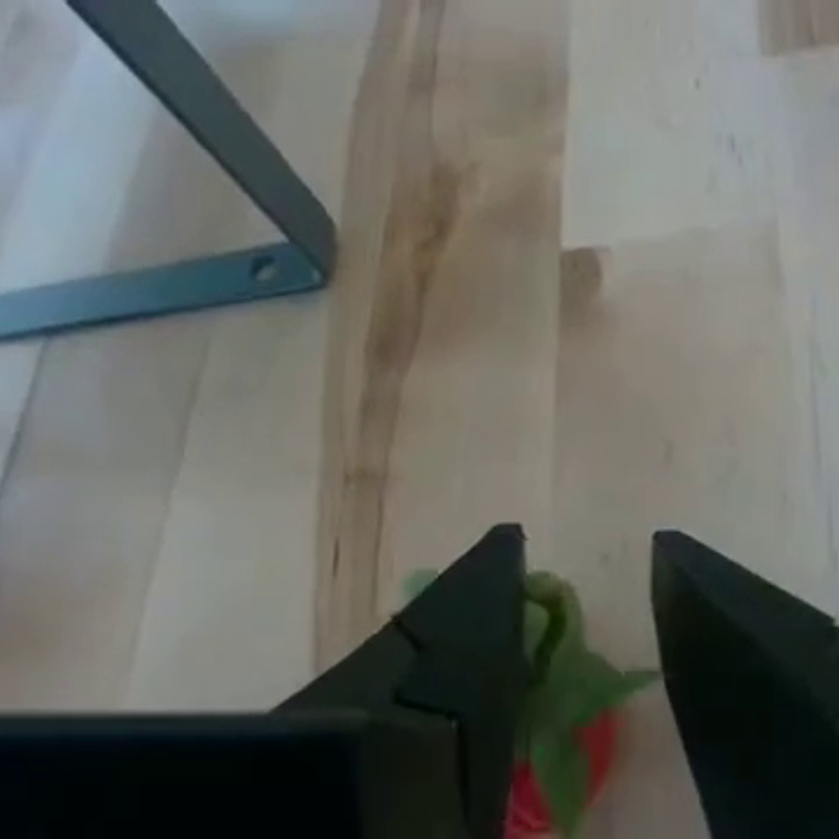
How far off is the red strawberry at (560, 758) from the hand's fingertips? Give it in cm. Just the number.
3.2

